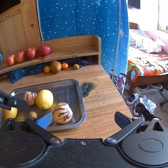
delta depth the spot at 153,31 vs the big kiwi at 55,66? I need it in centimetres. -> approx. 159.4 cm
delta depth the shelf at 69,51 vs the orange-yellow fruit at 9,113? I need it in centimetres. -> approx. 25.3 cm
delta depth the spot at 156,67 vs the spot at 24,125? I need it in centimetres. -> approx. 98.6 cm
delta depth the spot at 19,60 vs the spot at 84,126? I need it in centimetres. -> approx. 19.4 cm
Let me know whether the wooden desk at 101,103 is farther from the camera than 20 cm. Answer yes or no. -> yes
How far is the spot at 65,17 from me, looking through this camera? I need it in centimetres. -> approx. 40.7 cm
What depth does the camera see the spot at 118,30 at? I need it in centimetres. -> approx. 43.7 cm
